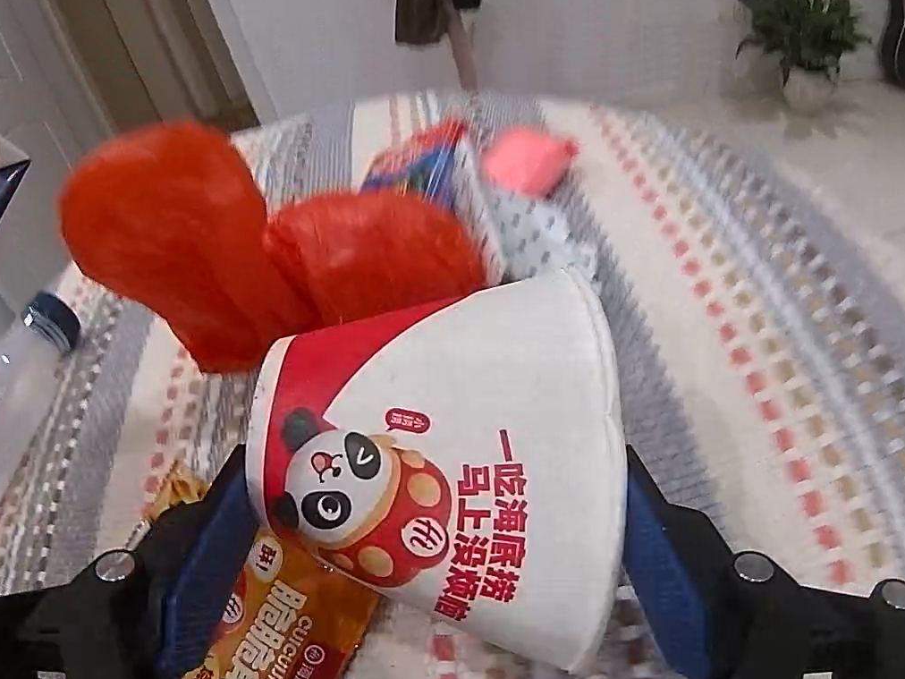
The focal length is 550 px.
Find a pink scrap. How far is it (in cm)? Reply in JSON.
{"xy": [528, 157], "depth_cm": 25.7}
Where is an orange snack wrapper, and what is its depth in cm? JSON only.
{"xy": [269, 642], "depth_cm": 14.6}
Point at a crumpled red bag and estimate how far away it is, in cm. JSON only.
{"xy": [259, 248], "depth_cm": 16.1}
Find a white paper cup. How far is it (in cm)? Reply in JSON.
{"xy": [465, 454], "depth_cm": 9.7}
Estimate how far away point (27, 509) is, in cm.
21.6
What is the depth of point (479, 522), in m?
0.093
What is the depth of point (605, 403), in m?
0.100
